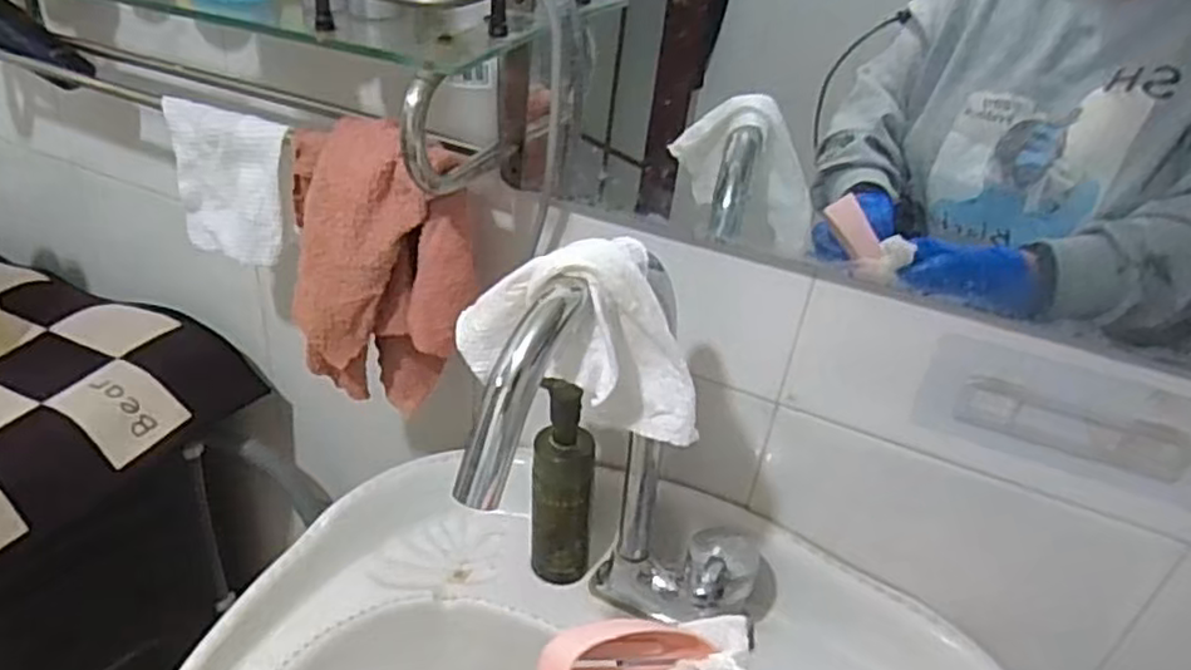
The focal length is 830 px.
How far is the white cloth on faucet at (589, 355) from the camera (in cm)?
43.7
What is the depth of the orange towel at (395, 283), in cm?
58.9
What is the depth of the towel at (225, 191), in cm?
61.8
